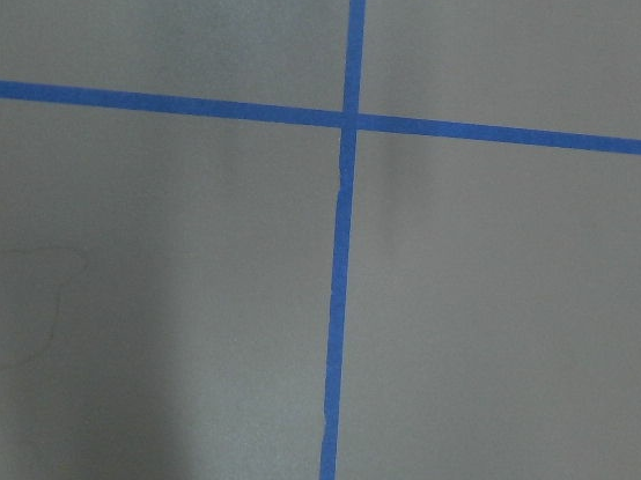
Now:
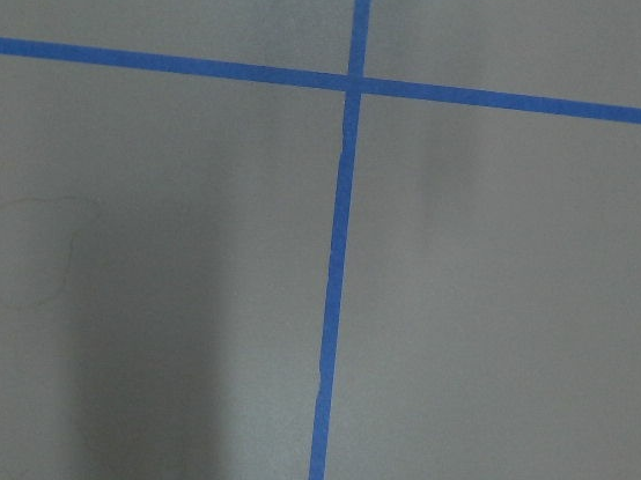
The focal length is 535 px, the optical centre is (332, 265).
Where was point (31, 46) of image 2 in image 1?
[5, 87]
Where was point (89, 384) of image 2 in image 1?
[83, 442]
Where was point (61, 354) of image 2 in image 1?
[52, 413]
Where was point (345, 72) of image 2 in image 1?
[340, 108]
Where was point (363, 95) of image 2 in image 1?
[359, 131]
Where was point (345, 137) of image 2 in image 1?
[342, 174]
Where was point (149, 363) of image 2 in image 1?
[147, 416]
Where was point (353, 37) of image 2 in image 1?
[346, 73]
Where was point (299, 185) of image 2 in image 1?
[296, 225]
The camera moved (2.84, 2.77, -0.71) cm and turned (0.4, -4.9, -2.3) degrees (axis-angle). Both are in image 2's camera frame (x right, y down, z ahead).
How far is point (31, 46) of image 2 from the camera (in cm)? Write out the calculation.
In image 1: (5, 87)
Lens distortion: small
With the camera's turn undone = (5, 87) rotated by (-0.4, 4.9, 2.3) degrees = (72, 88)
Parallax in y = 88 - 46 = 42 px
Pixels from centre = 88 - 265 = -177 px
Depth = (focal length * move down - pixels from centre * move ahead) / parallax = (535 * 2.77 - (-177) * (-0.71)) / 42 = (1481.95 - 125.67) / 42 = 1356.28 / 42 = 32.3 cm
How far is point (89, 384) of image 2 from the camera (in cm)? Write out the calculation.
In image 1: (83, 442)
Lens distortion: small
With the camera's turn undone = (83, 442) rotated by (-0.4, 4.9, 2.3) degrees = (130, 431)
Parallax in y = 431 - 384 = 47 px
Pixels from centre = 431 - 265 = 166 px
Depth = (focal length * move down - pixels from centre * move ahead) / parallax = (535 * 2.77 - 166 * (-0.71)) / 47 = (1481.95 - (-117.86)) / 47 = 1599.81 / 47 = 34.0 cm
